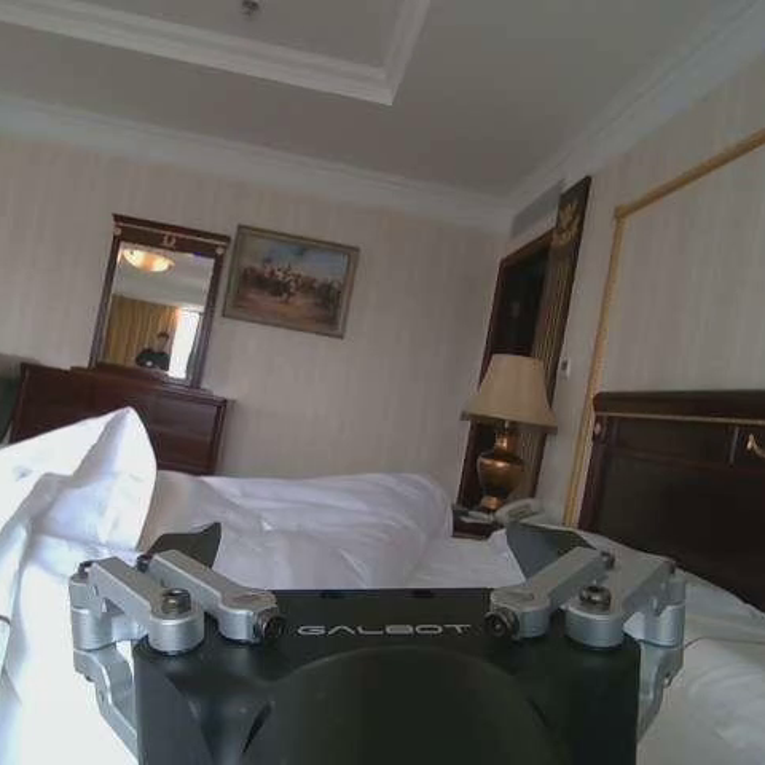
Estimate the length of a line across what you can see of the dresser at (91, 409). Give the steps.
Physical size ≈ 115.4 cm
Edges: (19, 396), (221, 435)
Size in pixels = √((221 - 19)² + (435 - 396)²) = 206 px
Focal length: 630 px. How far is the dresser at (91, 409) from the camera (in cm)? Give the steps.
Depth = focal length × physical size / size in pixels = 630 × 115.4 / 206 = 352.9 cm
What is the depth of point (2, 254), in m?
3.983
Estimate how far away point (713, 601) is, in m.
1.447
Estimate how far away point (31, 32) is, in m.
3.120
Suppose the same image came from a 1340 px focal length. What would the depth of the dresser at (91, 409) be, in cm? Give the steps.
Depth = focal length × physical size / size in pixels = 1340 × 115.4 / 206 = 750.7 cm
